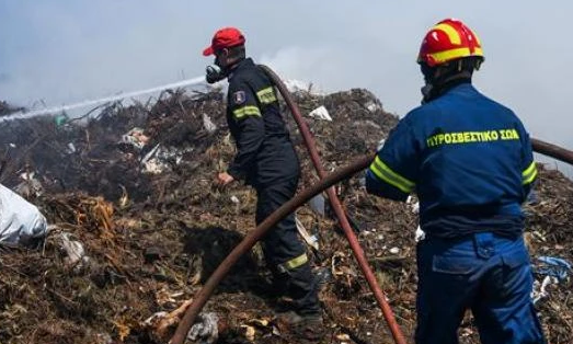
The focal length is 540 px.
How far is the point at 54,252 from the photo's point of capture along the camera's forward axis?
16.2 feet

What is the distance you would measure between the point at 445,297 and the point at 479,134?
36.1 inches

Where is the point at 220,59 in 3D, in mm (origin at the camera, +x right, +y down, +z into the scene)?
(-619, -1090, 5292)

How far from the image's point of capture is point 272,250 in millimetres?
4855

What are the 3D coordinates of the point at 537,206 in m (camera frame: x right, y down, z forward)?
(3.14, 0.43, 6.39)

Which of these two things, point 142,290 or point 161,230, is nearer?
point 142,290

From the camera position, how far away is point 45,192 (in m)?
7.96

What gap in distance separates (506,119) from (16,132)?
9.60 meters

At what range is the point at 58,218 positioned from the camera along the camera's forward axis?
5.79 meters

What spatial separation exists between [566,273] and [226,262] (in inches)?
139

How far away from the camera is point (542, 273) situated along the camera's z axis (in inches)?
200

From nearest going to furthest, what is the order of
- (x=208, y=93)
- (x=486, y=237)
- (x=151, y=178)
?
(x=486, y=237) → (x=151, y=178) → (x=208, y=93)

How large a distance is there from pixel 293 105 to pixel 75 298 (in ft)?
8.19

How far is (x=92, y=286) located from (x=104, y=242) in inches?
36.0

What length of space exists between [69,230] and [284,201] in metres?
2.12

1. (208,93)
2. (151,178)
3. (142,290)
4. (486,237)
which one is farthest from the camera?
(208,93)

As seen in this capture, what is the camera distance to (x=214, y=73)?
5.37 metres

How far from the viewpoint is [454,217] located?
112 inches

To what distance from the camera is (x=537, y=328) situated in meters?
2.91

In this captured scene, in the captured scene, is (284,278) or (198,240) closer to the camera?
(284,278)

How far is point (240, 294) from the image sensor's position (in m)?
5.27

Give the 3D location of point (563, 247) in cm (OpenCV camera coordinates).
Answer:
(318, 87, 584)

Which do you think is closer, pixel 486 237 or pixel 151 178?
pixel 486 237
